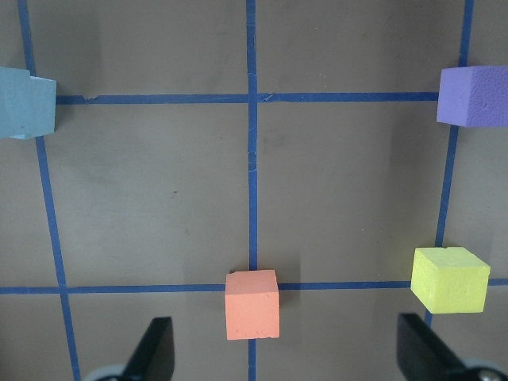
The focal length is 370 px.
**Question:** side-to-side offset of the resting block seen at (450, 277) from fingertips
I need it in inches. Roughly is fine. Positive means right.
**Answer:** 8

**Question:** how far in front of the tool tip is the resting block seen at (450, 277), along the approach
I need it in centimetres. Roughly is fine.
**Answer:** 25

